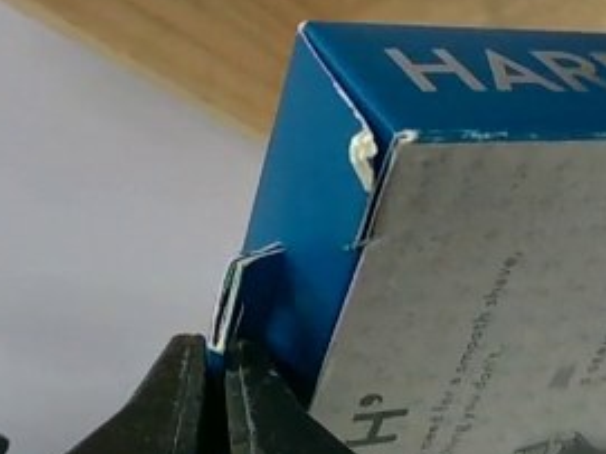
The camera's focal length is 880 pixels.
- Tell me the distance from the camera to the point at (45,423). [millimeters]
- About 684 millimetres.
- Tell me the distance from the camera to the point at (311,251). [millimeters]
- About 129 millimetres.
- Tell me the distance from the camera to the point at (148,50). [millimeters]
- About 402 millimetres.
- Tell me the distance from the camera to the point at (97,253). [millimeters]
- About 654 millimetres.
